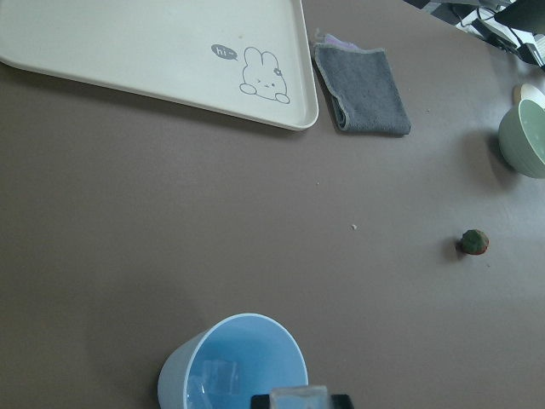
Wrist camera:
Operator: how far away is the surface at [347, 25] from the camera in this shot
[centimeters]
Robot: approximately 53.7 cm
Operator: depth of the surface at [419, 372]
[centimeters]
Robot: approximately 39.0 cm
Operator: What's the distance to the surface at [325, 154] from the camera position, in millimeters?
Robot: approximately 429 mm
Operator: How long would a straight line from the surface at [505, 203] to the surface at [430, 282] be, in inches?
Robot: approximately 9.6 in
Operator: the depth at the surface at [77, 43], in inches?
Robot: approximately 12.7 in
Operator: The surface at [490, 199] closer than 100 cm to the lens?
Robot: yes
